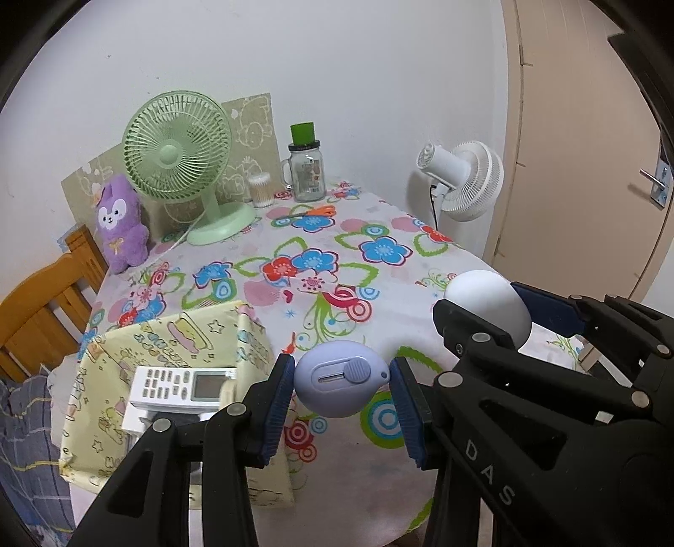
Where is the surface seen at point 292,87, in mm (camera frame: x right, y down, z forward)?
(-120, -524, 494)

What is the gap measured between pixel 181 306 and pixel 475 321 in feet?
1.282

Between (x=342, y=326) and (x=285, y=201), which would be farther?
(x=285, y=201)

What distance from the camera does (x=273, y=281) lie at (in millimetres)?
369

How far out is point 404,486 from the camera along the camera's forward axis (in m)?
0.165

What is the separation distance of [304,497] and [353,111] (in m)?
0.820

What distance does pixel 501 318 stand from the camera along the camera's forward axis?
0.115 meters

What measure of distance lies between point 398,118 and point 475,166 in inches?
11.19

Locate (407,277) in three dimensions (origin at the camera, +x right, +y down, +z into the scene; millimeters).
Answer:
(95, -23, 353)

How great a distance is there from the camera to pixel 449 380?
0.212 ft

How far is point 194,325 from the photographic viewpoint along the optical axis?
0.199 metres

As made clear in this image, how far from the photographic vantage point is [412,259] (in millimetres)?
383

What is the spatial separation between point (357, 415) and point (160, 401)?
0.187 m

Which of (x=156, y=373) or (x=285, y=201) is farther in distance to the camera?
(x=285, y=201)

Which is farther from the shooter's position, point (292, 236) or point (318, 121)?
point (318, 121)

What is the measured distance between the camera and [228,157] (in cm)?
38.0

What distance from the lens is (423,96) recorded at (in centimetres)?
64.5
